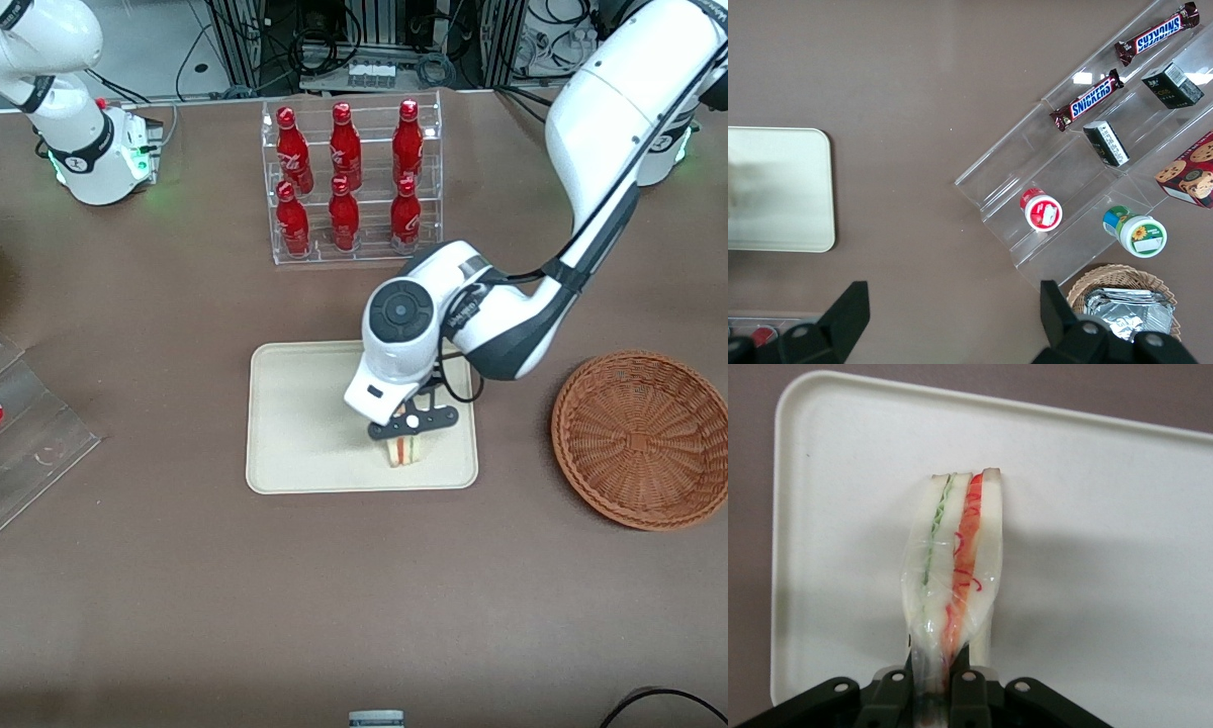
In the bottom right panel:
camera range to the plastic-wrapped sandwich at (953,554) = 14.5 cm
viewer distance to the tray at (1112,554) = 22.4 cm
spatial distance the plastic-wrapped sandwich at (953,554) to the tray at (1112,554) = 13.4 cm
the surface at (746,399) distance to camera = 20.9 cm
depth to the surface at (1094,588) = 23.0 cm
